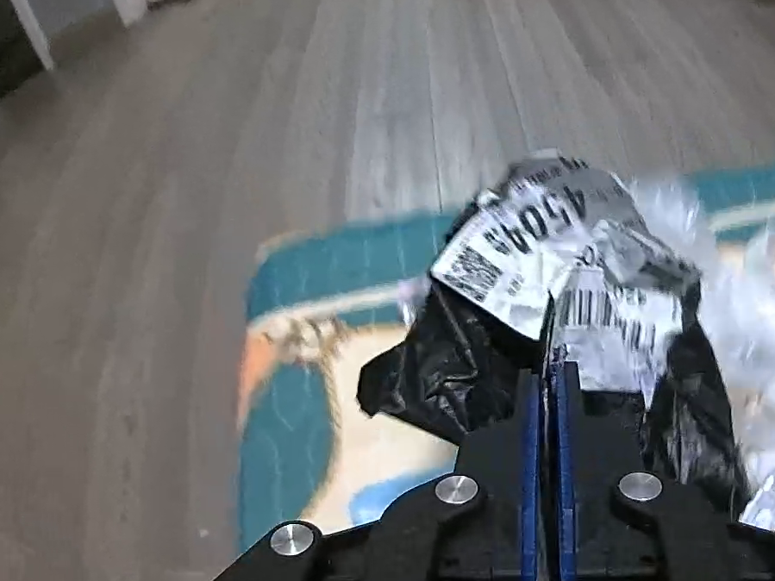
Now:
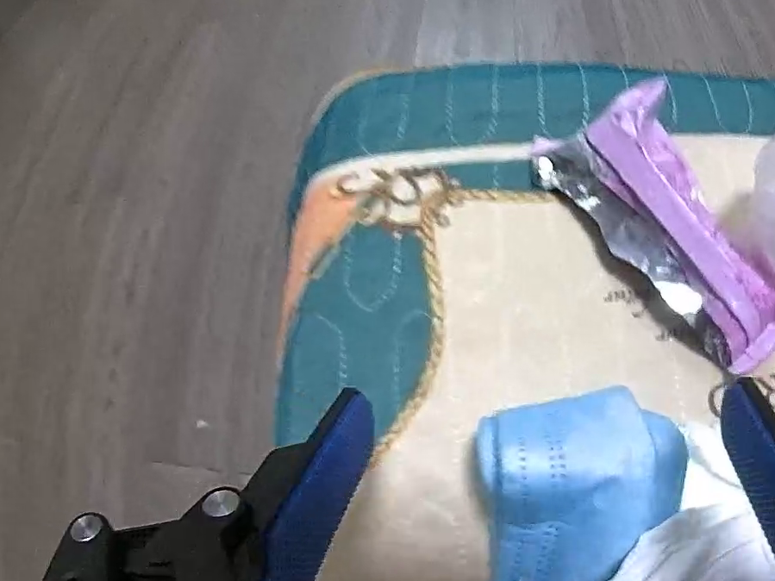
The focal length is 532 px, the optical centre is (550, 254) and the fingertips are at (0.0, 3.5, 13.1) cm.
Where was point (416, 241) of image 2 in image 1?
[320, 372]
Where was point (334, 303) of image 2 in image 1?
[269, 425]
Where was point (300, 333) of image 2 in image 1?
[246, 452]
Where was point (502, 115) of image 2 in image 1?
[372, 269]
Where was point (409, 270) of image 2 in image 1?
[316, 394]
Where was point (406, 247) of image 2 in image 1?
[313, 377]
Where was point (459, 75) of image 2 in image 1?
[341, 239]
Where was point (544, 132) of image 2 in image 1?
[404, 276]
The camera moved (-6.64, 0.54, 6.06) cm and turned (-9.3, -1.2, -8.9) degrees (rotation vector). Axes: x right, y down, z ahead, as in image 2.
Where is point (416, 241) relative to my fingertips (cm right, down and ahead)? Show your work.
Same point in image 1: (320, 372)
Lens distortion: too large to triangulate
Depth by eye ≈ 19.2 cm
Right of the camera = (x - centre x) · depth / focal length = (416 - 550) · 19.2 / 532 = -4.8 cm
Down from the camera = (y - centre y) · depth / focal length = (241 - 254) · 19.2 / 532 = -0.5 cm
Offset = (right, down, depth) - fingertips = (-4.8, -0.5, 19.2) - (0.0, 3.5, 13.1) = (-4.8, -4.0, 6.1) cm
Between the fingers? no
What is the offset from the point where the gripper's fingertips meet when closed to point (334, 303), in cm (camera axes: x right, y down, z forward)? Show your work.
Same point in image 1: (269, 425)
Lens distortion: too large to triangulate
Depth by eye ≈ 18.0 cm
Right of the camera ≈ -7.8 cm
Down from the camera ≈ 1.8 cm
Offset = (right, down, depth) - fingertips = (-7.8, 1.8, 18.0) - (0.0, 3.5, 13.1) = (-7.8, -1.7, 4.9) cm
Between the fingers? no
